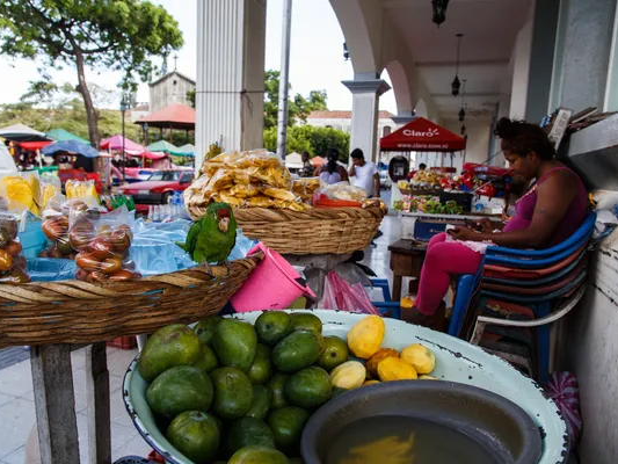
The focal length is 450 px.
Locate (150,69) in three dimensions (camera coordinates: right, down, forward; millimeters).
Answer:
(-6448, -6609, 18035)

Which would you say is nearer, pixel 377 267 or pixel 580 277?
pixel 580 277

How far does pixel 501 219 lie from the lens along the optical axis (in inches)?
159

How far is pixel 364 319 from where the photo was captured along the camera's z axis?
1141 mm

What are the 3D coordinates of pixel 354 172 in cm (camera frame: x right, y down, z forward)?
(71, -94, 701)

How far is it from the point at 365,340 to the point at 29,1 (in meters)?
17.9

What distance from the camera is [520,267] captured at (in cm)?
208

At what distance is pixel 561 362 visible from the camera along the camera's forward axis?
2380 millimetres

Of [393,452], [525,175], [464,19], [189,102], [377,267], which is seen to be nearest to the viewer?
[393,452]

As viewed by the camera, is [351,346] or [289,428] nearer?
[289,428]

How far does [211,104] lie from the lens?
3670 mm

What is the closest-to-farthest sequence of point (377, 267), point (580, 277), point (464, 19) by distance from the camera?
1. point (580, 277)
2. point (377, 267)
3. point (464, 19)

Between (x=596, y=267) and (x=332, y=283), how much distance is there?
119 centimetres

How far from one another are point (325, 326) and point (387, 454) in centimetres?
45

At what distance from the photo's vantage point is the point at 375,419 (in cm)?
84

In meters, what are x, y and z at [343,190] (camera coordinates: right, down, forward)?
(0.18, -0.21, 2.26)

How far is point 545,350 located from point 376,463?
1772 millimetres

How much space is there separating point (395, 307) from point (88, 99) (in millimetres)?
16710

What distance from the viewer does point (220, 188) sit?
6.42ft

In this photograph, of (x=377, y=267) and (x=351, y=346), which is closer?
(x=351, y=346)

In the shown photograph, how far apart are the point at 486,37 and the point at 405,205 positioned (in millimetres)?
5468

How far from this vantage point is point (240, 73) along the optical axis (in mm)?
3554

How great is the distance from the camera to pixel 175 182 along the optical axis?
12435 millimetres
